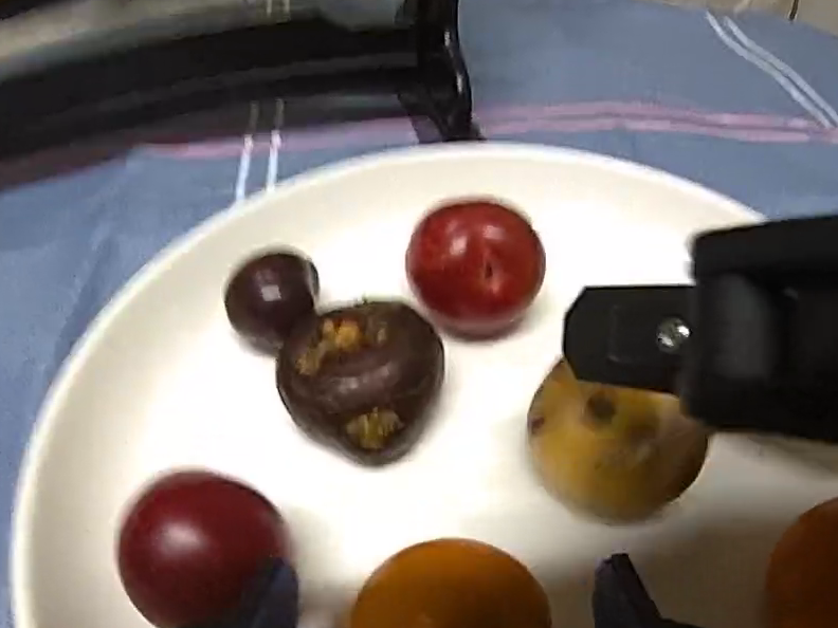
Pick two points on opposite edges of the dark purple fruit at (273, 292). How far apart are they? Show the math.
True size ≈ 2.9 cm
Opposite edges: (236, 331), (306, 259)
Size in pixels = √((306 - 236)² + (331 - 259)²) = 100 px
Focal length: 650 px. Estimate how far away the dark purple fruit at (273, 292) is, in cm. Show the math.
Distance from the camera = focal length × true size / size in pixels = 650 × 2.9 / 100 = 18.9 cm
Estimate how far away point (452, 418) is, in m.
0.181
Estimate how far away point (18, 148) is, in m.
0.242
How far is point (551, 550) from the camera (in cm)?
15.7
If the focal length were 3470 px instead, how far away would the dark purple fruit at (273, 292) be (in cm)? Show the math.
Distance from the camera = focal length × true size / size in pixels = 3470 × 2.9 / 100 = 100.6 cm
